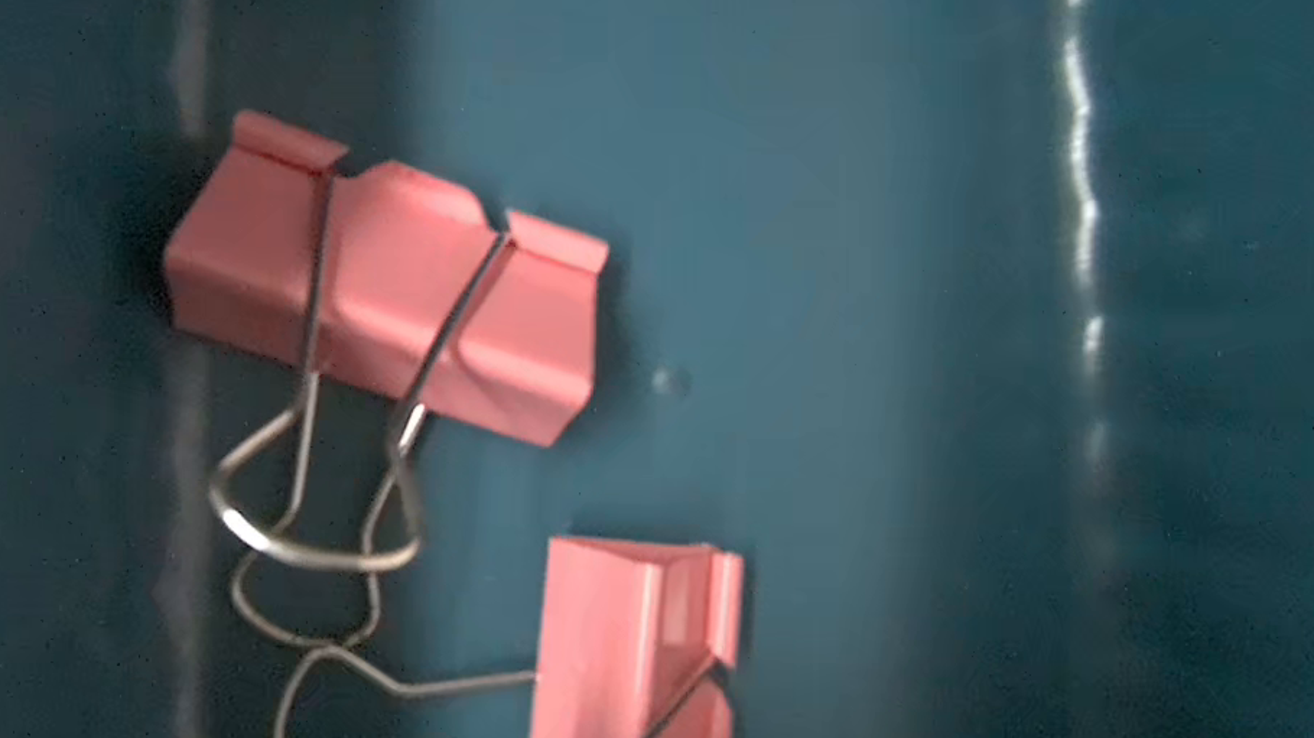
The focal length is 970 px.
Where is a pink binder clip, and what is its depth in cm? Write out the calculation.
Pixel: (364, 276)
Edge pixels: (285, 562), (434, 177)
Apparent size = √((434 - 285)² + (562 - 177)²) = 413 px
Real size ≈ 5.1 cm
Distance = focal length × real size / apparent size = 970 × 5.1 / 413 = 12.0 cm
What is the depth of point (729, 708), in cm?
13.7
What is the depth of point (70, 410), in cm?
9.9
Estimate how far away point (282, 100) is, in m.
0.13
